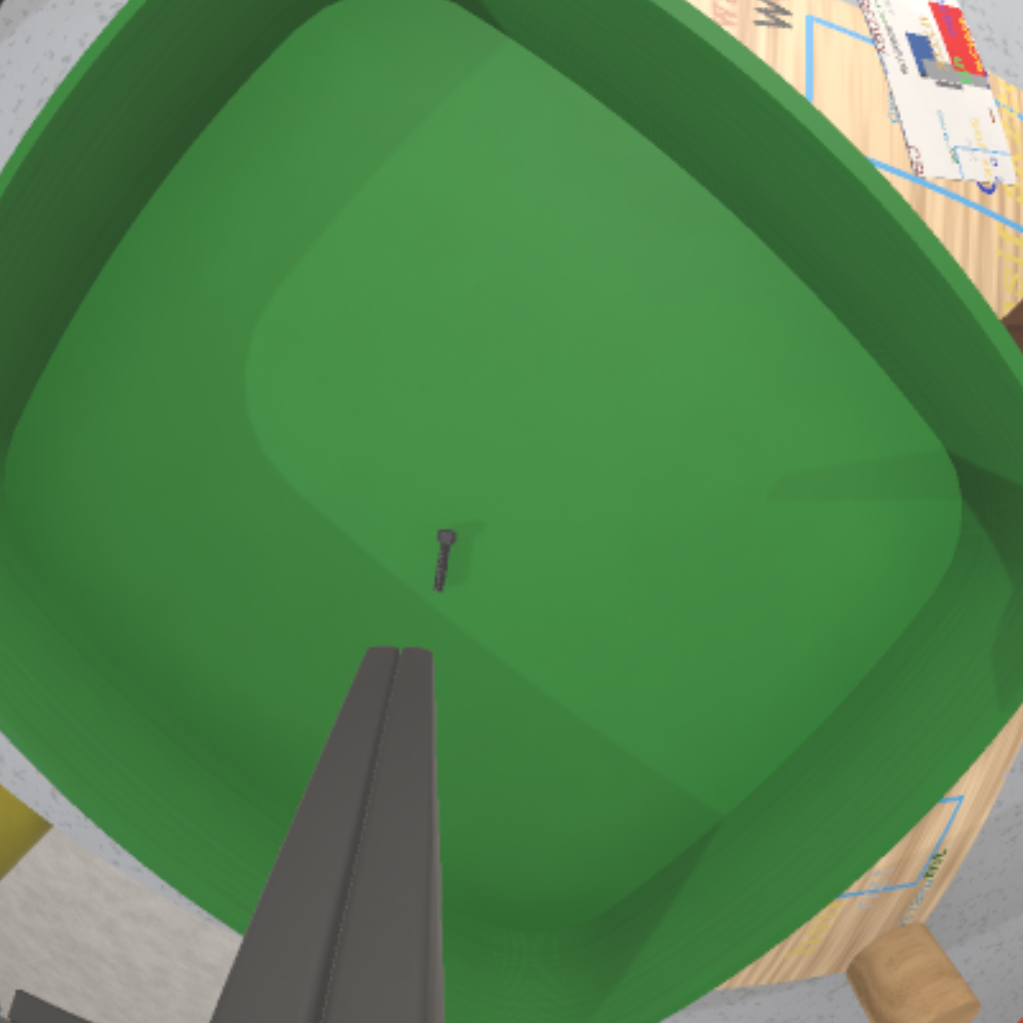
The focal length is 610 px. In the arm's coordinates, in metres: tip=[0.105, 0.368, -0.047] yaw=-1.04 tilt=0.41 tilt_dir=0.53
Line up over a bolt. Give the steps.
Bolt: pixel (446, 543)
Spot straight below the gripper: (432, 584)
Gap right in the image ≈ 0.004 m
Gap up in the image ≈ 0.014 m
Image right, in the arm's axes = (cos(yaw), sin(yaw)) = (cos(-1.04), sin(-1.04)) = (0.506, -0.862)
Image up, in the arm's axes = (-sin(yaw), cos(yaw)) = (0.862, 0.506)
Move = gap right × image right + gap up × image up = 0.004 × (0.506, -0.862) + 0.014 × (0.862, 0.506) = (0.014, 0.004) m
New position = tip + move = (0.105, 0.368) + (0.014, 0.004) = (0.119, 0.372) m
Length of the move = √(0.014² + 0.004²) = 0.015 m
Lined up to begin with (within 0.02 m)? 0.015 < 0.02, so yes
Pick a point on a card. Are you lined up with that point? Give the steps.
Card: pixel (934, 80)
Spot straight below the gripper: (432, 584)
Gap right in the image ≈ 0.170 m
Gap up in the image ≈ 0.174 m
Image right, in the arm's axes = (cos(yaw), sin(yaw)) = (cos(-1.04), sin(-1.04)) = (0.506, -0.862)
Image up, in the arm's axes = (-sin(yaw), cos(yaw)) = (0.862, 0.506)
Move = gap right × image right + gap up × image up = 0.170 × (0.506, -0.862) + 0.174 × (0.862, 0.506) = (0.236, -0.058) m
New position = tip + move = (0.105, 0.368) + (0.236, -0.058) = (0.341, 0.310) m
Length of the move = √(0.236² + (-0.058)²) = 0.243 m
Lined up (within 0.02 m)? 0.243 ≥ 0.02, so no
